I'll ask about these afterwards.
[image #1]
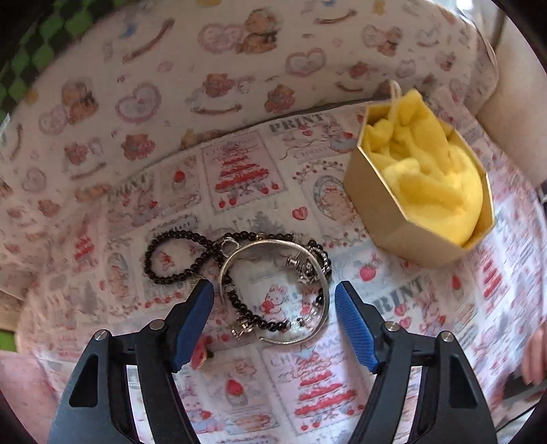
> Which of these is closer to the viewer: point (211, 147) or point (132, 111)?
Point (132, 111)
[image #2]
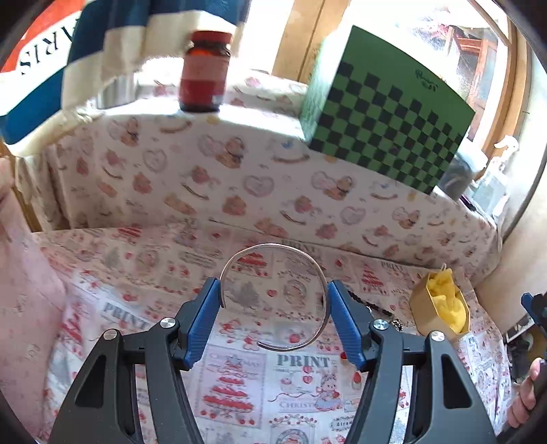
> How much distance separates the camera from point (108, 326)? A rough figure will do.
14cm
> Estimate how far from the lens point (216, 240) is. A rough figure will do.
26cm
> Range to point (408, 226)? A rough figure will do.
27cm
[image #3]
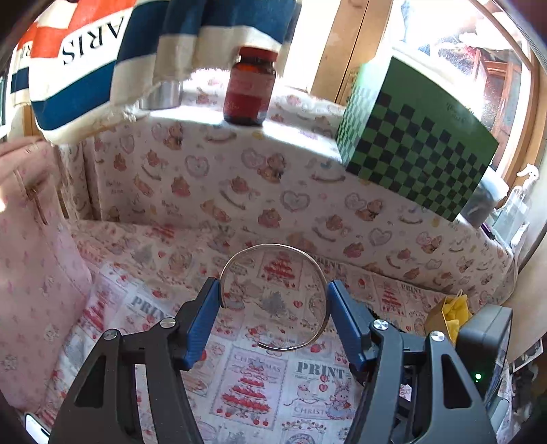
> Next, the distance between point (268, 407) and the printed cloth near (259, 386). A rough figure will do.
2cm
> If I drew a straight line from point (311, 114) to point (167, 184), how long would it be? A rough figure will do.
23cm
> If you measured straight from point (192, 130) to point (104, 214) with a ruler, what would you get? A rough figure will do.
24cm
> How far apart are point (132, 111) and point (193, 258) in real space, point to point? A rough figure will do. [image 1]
12cm
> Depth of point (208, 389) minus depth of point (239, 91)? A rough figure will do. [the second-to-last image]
-12cm
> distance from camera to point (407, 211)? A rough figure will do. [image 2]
25cm
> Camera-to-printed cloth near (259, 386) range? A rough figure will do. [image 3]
14cm
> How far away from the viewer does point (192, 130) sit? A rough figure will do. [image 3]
22cm
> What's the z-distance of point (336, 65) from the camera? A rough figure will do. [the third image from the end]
14cm
